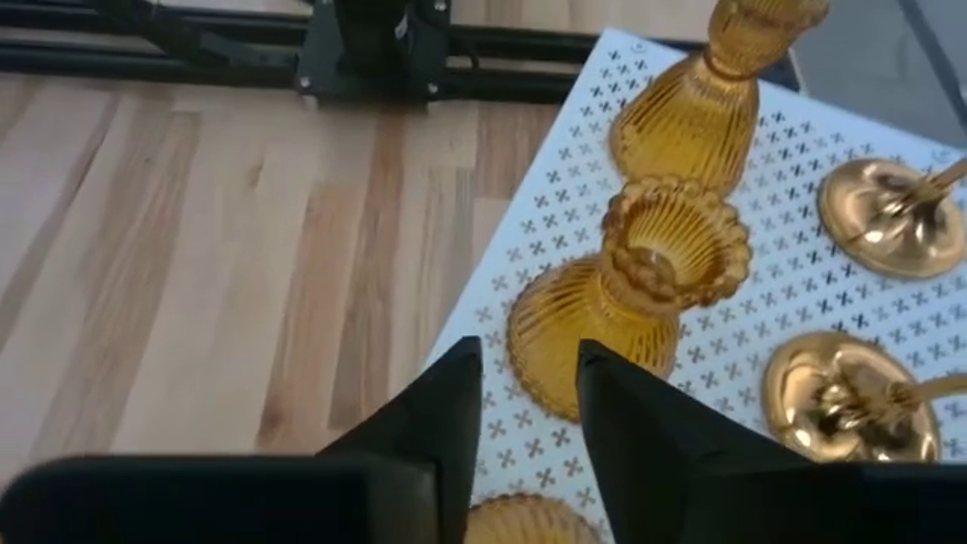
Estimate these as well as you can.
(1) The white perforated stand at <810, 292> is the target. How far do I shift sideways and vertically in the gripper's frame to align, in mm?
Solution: 139 mm to the right and 30 mm down
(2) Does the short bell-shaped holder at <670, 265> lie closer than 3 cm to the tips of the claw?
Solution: no
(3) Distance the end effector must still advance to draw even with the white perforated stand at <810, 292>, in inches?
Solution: approx. 4.3 in
